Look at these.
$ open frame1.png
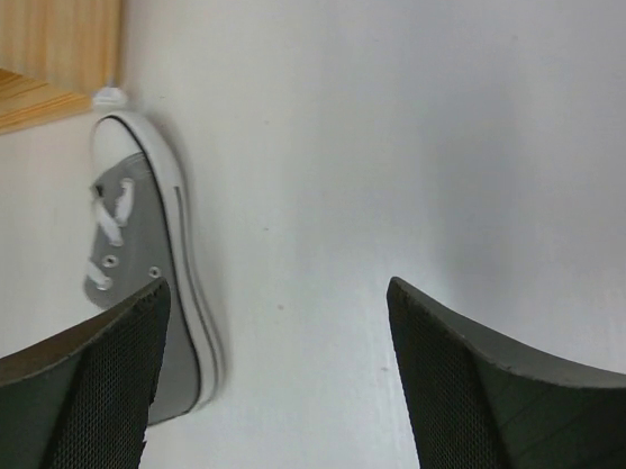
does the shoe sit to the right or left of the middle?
left
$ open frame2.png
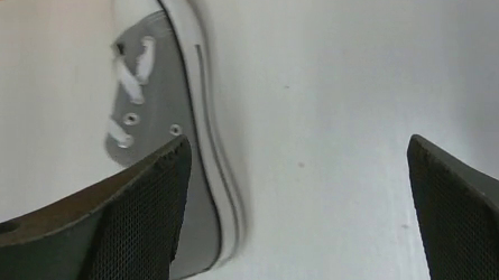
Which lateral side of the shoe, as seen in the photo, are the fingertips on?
right
